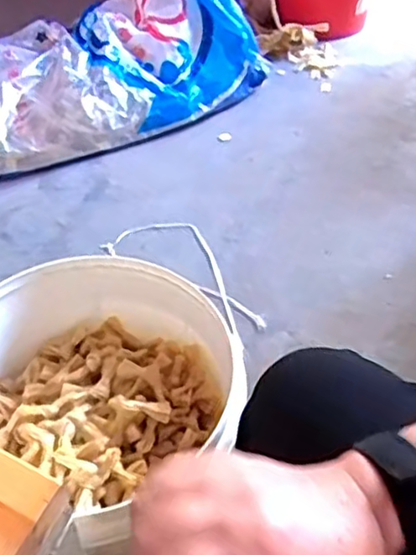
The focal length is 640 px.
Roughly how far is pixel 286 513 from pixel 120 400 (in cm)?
40.7

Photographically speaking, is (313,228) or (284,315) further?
(313,228)

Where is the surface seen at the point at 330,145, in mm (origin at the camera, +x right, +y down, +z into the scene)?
(269, -289, 1400)

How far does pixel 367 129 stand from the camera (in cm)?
143.7

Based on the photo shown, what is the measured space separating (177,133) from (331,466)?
1.19 m

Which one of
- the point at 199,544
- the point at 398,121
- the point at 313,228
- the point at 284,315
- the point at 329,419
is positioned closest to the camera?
the point at 199,544

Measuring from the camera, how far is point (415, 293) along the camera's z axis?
3.787ft

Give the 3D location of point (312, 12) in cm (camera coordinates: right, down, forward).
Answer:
(31.5, -79.8, 190.7)

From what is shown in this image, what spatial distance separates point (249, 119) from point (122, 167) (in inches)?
13.60

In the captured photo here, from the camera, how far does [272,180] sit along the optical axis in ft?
4.41

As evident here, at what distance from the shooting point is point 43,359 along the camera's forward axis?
2.415 ft

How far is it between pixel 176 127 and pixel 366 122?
429 mm

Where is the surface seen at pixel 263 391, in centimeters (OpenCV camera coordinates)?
(4.3, 8.9, 50.8)

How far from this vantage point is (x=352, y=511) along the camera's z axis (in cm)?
29.7

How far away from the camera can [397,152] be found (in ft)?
4.66

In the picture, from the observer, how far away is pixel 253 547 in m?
0.26

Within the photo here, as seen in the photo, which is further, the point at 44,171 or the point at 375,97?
the point at 375,97

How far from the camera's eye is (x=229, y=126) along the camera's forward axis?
4.857ft

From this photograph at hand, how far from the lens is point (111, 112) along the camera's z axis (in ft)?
4.51

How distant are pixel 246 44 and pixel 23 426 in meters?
1.14

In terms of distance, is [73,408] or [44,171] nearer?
[73,408]

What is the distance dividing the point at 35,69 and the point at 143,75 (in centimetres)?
24.0

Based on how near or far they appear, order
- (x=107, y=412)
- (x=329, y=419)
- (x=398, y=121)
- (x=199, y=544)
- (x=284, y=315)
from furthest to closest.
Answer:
(x=398, y=121)
(x=284, y=315)
(x=107, y=412)
(x=329, y=419)
(x=199, y=544)
